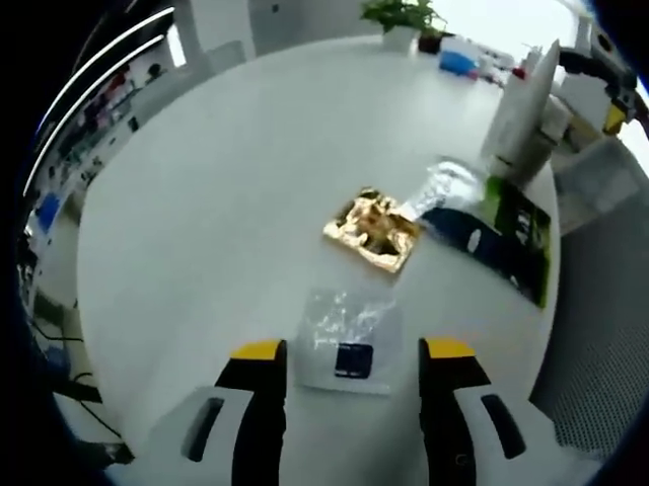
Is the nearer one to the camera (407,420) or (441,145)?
(407,420)

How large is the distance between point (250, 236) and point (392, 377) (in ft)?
0.481

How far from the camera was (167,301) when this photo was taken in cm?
13.6

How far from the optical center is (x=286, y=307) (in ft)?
0.445

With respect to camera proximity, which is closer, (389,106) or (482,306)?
(482,306)

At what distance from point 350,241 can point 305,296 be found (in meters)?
0.050

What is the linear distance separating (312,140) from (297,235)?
12.9cm

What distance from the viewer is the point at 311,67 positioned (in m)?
0.411

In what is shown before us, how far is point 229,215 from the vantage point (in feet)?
0.574

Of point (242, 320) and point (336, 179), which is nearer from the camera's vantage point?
point (242, 320)

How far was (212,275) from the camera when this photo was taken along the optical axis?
147 mm

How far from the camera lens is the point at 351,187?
183mm

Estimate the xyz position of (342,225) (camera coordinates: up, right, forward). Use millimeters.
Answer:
(18, -2, 163)

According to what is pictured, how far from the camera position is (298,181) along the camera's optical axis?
0.620 feet

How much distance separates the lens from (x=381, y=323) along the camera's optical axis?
0.423 feet

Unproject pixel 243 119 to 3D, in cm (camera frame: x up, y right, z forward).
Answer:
(20.5, -15.9, 26.8)

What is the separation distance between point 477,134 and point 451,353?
0.301 m
